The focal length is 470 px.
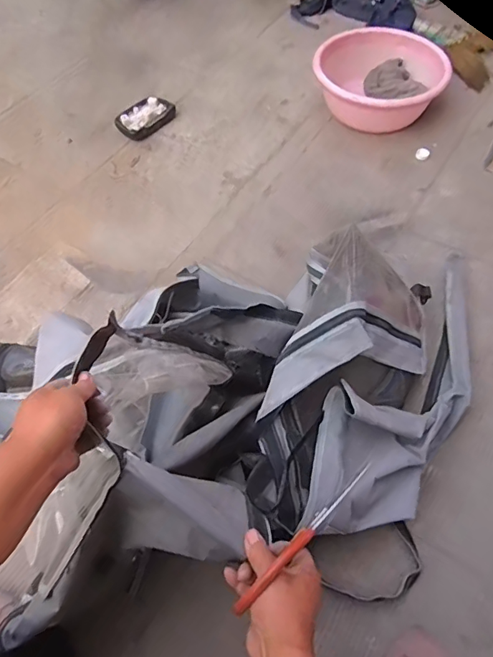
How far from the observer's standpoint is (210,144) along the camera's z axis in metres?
1.293

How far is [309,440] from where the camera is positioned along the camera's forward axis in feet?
2.073

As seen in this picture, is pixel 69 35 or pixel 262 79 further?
pixel 69 35

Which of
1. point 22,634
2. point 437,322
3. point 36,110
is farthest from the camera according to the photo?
point 36,110

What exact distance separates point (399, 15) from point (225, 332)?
152.3 cm

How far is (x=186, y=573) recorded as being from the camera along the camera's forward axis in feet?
2.375

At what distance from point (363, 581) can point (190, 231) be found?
78.6cm

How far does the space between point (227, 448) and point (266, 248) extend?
0.540 metres

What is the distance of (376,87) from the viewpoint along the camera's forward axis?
52.93 inches

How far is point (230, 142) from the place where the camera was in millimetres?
1296

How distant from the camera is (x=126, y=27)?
1.686 metres

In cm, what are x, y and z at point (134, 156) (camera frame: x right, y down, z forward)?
(-29.8, -45.9, 126.7)

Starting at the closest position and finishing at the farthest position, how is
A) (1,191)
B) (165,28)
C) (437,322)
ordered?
(437,322) < (1,191) < (165,28)

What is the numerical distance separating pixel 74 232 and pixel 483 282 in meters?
0.922

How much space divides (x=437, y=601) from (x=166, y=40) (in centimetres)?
175.0

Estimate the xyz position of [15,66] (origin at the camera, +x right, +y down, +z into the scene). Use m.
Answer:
(-0.761, -0.864, 1.565)

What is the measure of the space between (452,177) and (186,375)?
94.4 centimetres

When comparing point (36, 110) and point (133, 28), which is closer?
point (36, 110)

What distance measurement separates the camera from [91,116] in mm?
1430

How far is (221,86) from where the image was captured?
1.448m

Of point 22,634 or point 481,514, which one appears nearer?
point 22,634

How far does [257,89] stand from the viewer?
1.436 meters

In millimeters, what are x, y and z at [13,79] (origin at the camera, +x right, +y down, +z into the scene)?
(-743, -795, 1515)
